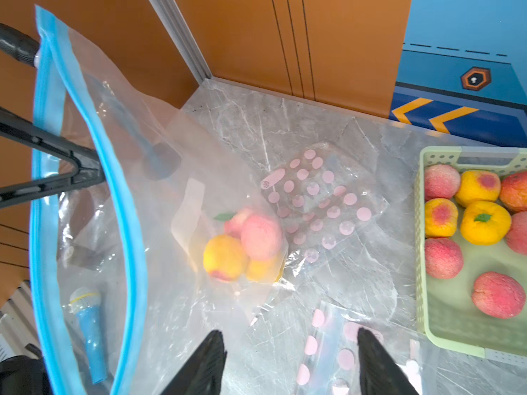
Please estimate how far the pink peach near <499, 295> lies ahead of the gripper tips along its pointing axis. Roughly 18.3 centimetres
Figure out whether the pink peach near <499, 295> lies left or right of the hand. Right
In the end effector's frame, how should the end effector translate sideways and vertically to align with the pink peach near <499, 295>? Right by 28.7 centimetres, then down by 16.1 centimetres
